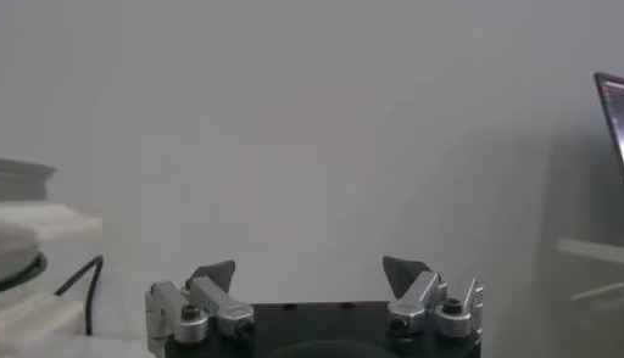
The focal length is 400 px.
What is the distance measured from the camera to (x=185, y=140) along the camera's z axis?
1.784ft

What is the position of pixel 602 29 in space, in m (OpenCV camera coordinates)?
(0.462, -0.237, 0.648)

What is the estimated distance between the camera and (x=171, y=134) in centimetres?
54.1

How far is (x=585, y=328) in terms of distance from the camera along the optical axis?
0.623 meters

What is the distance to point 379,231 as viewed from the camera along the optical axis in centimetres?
58.5

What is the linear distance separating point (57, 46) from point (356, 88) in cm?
40.6

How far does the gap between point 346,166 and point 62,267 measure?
0.407m

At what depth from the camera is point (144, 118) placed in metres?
0.535

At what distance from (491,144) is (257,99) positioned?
0.356m

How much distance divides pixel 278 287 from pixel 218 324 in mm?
426

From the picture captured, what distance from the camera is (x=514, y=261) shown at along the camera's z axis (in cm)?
61.3

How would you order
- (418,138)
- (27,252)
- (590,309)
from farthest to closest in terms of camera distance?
(418,138)
(590,309)
(27,252)

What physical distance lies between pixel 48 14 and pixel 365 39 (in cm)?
42.7

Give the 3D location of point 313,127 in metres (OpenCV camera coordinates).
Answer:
(0.002, -0.073, 0.570)

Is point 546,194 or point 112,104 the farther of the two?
point 546,194

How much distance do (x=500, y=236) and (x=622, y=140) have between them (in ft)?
0.657

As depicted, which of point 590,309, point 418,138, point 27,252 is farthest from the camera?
point 418,138

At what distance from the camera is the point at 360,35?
578 mm

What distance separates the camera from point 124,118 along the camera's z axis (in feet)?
1.744

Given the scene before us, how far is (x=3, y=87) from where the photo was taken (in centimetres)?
50.8

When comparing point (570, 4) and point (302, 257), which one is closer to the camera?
point (302, 257)

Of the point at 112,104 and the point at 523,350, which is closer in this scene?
the point at 112,104

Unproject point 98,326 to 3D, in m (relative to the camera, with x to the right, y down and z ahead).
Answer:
(-0.286, 0.198, 0.524)
